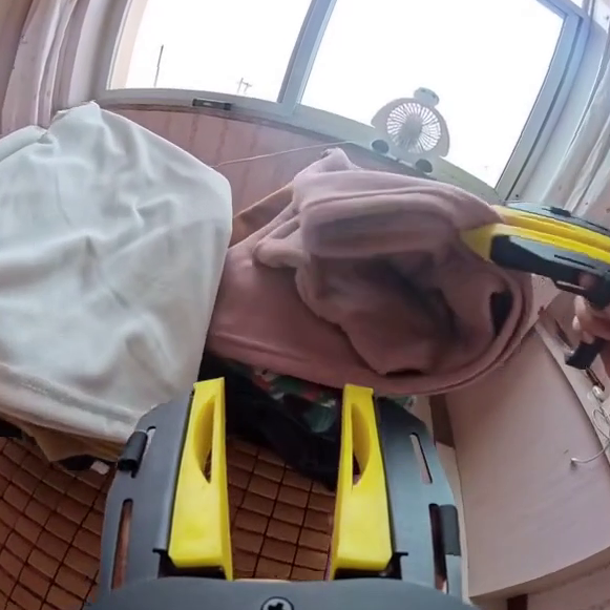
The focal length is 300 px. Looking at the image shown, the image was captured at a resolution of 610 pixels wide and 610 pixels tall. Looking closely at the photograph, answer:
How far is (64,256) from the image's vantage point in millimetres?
234

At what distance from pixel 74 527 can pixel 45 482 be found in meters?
0.084

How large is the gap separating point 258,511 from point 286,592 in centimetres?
39.7

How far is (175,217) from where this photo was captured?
1.164ft

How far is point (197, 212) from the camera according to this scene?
1.224ft

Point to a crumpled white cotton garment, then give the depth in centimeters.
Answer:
(56, 280), 21.6 centimeters

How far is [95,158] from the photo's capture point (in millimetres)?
320

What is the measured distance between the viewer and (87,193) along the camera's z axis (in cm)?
29.0

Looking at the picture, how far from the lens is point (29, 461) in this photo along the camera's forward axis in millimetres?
272

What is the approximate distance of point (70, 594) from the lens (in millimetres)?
159

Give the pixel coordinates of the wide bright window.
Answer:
(349, 24)

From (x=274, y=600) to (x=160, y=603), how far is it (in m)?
0.023

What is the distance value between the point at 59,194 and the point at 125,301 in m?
0.162

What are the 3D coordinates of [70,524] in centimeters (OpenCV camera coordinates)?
(-30.9, 26.2, 23.2)

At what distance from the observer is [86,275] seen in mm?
247

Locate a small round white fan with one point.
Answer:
(409, 127)

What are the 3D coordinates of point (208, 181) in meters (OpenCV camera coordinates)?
(-0.139, -0.191, 0.421)
